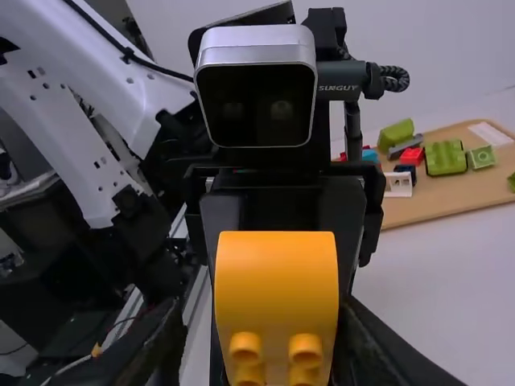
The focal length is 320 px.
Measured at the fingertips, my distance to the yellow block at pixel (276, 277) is 22 millimeters.
